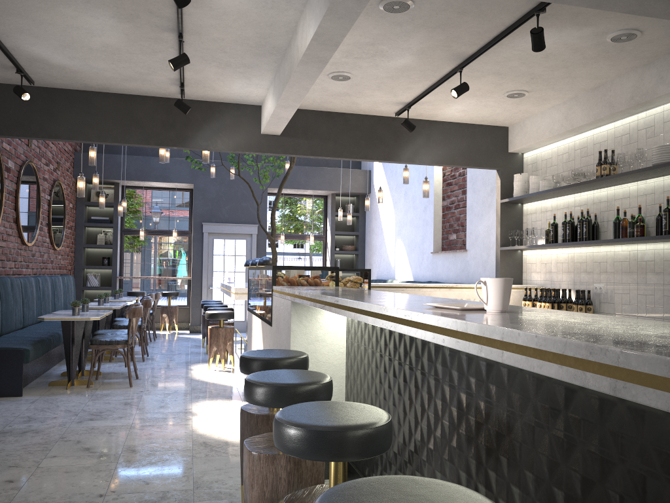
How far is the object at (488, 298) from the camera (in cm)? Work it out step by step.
Edges: (426, 303), (509, 303)
Real size ≈ 24.8 cm
Apparent size = 509 - 426 = 83 px
Focal length ≈ 580 px
Depth = focal length · real size / apparent size = 580 · 24.8 / 83 = 173.3 cm
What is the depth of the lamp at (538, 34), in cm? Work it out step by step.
Edges: (536, 12), (540, 51)
Real size ≈ 25.7 cm
Apparent size = √((540 - 536)² + (51 - 12)²) = 39 px
Depth = focal length · real size / apparent size = 580 · 25.7 / 39 = 382.2 cm
